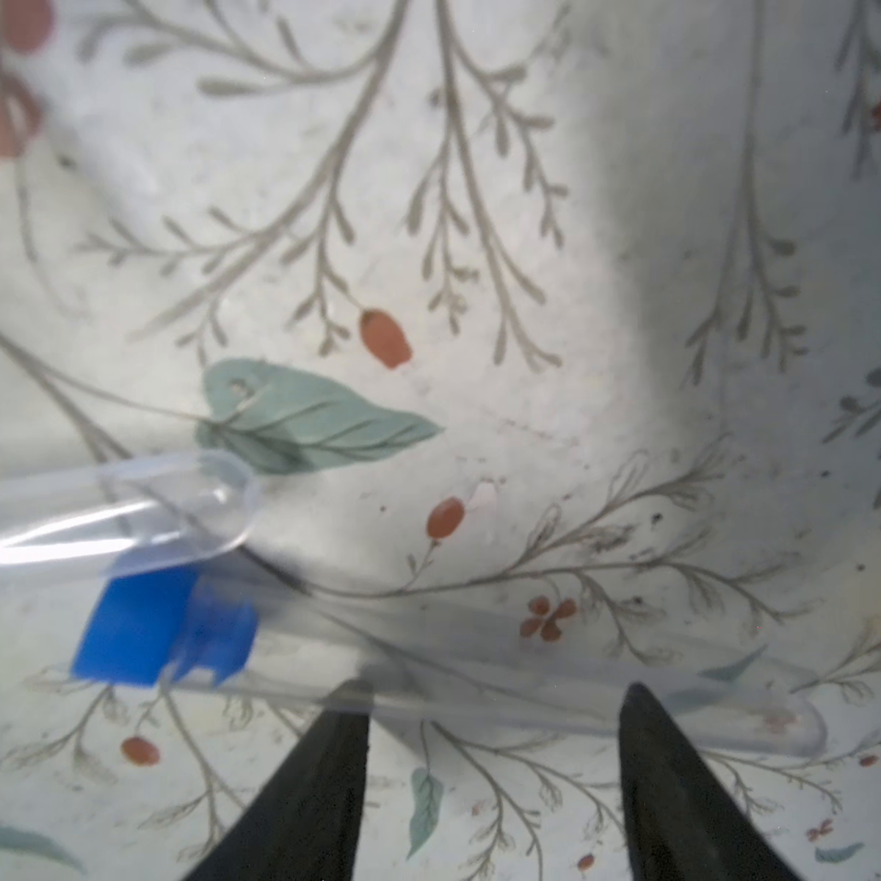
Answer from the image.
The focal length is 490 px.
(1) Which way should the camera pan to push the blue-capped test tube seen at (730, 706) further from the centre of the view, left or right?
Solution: Left.
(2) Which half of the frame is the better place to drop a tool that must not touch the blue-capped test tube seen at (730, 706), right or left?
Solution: Left.
